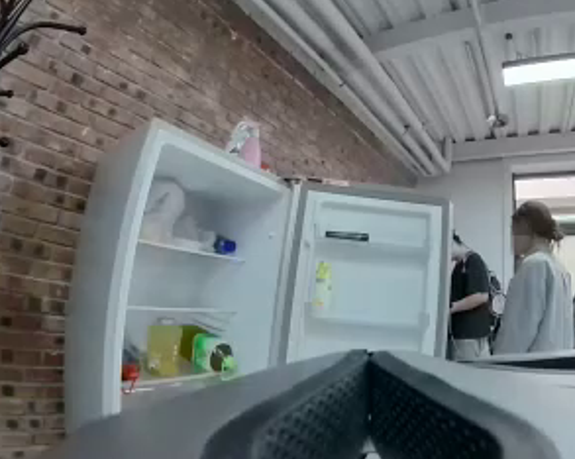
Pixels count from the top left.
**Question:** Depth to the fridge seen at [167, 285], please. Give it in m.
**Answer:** 1.12 meters.

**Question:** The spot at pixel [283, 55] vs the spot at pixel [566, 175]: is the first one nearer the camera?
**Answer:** Yep.

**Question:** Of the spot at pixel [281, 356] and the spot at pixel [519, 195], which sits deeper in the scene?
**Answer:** The spot at pixel [519, 195].

